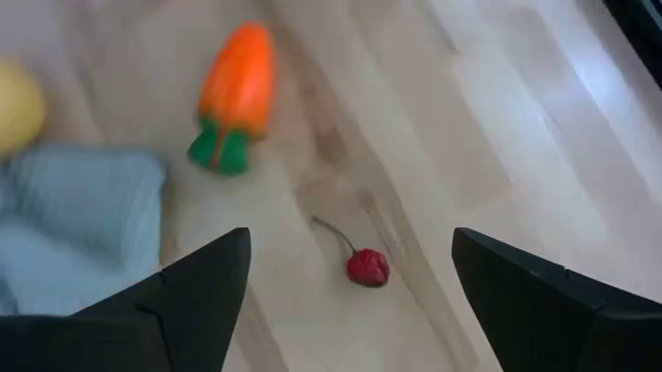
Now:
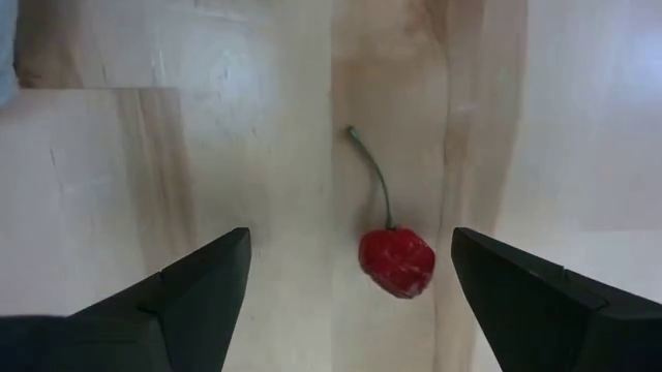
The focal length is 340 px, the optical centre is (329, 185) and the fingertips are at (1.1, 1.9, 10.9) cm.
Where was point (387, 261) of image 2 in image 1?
[362, 270]
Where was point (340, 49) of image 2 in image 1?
[293, 185]
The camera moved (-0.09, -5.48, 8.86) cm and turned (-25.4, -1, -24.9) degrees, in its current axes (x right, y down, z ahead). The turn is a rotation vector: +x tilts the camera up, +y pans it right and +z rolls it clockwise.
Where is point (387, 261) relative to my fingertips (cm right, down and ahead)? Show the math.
In image 1: (362, 270)
Lens distortion: small
With the camera's turn undone = (362, 270) rotated by (25.4, 1, 24.9) degrees = (361, 129)
Disparity in y = 129 − 261 = -132 px
Pixels from centre = 129 − 185 = -56 px
Depth = (focal length × move down − pixels from centre × move ahead) ÷ disparity = (340 × (-5.48) − (-56) × 8.86) ÷ (-132) = (-1863.2 − (-496.16)) ÷ (-132) = -1367.04 ÷ (-132) = 10.4 cm
Right of the camera = (x − centre x) × depth ÷ focal length = (387 − 329) × 10.4 ÷ 340 = 1.8 cm
Down from the camera = (y − centre y) × depth ÷ focal length = (261 − 185) × 10.4 ÷ 340 = 2.3 cm
Offset = (right, down, depth) − fingertips = (1.8, 2.3, 10.4) − (1.1, 1.9, 10.9) = (0.7, 0.4, -0.5) cm
Would closing now pinch that exact spot? yes
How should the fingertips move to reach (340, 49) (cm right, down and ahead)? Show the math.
In image 1: (293, 185)
Lens distortion: small, but the parallax is too slight for a reliable depth
Depth ≈ 9.7 cm
Right of the camera = (x − centre x) × depth ÷ focal length = (340 − 329) × 9.7 ÷ 340 = 0.3 cm
Down from the camera = (y − centre y) × depth ÷ focal length = (49 − 185) × 9.7 ÷ 340 = -3.9 cm
Offset = (right, down, depth) − fingertips = (0.3, -3.9, 9.7) − (1.1, 1.9, 10.9) = (-0.8, -5.8, -1.2) cm
Would closing now pinch that exact spot? no
